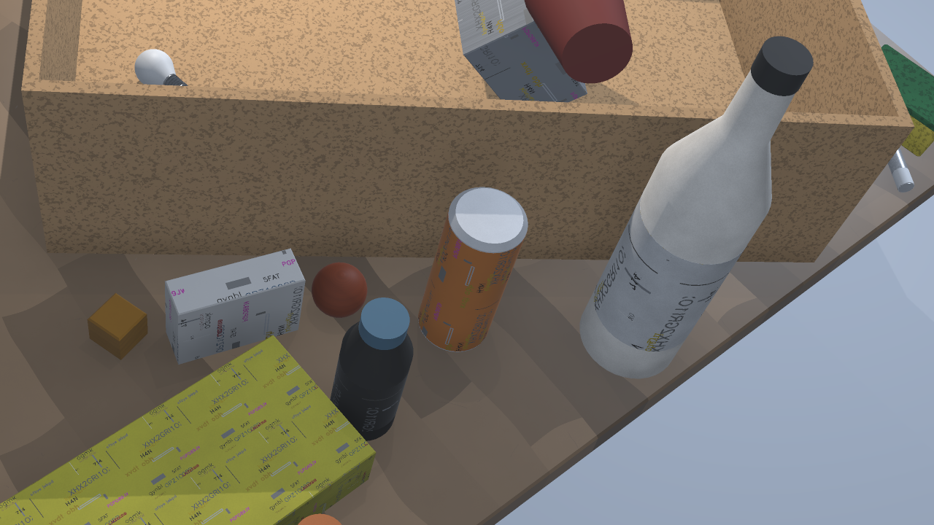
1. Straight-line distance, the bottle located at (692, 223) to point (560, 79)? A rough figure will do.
approximately 27 centimetres
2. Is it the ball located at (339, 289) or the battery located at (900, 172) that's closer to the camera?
the ball
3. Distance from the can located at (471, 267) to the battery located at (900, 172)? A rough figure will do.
approximately 47 centimetres
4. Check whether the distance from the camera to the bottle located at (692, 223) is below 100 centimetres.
yes
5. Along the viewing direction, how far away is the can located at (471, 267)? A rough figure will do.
approximately 78 centimetres
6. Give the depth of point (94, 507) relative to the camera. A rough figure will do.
approximately 71 centimetres
